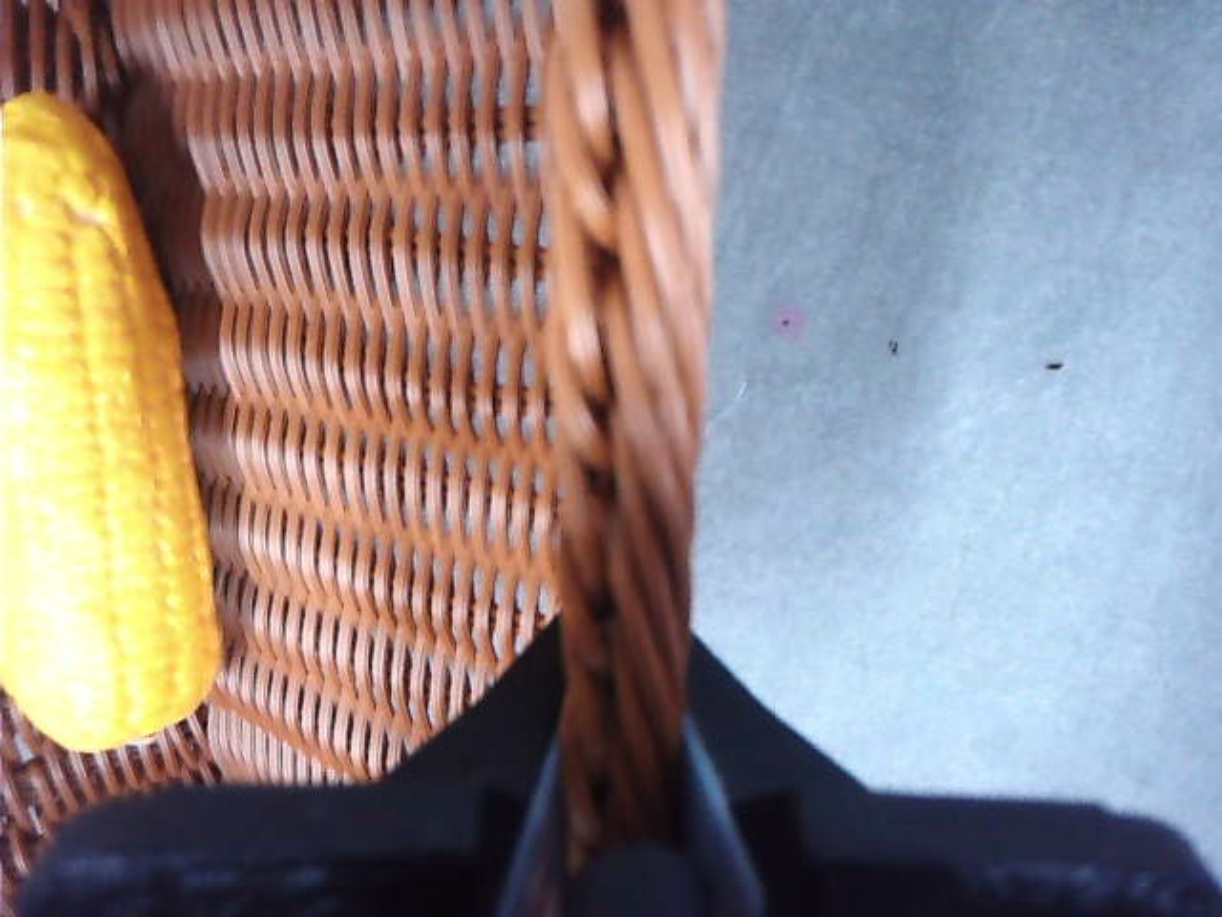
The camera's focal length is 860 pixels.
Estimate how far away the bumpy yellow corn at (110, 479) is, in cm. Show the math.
Physical size ≈ 13.7 cm
Opposite edges: (110, 149), (110, 746)
Size in pixels = 746 − 149 = 597 px
Depth = focal length × physical size / size in pixels = 860 × 13.7 / 597 = 19.7 cm
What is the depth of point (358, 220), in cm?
18.0
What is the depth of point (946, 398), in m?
0.297
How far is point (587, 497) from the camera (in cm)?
9.0
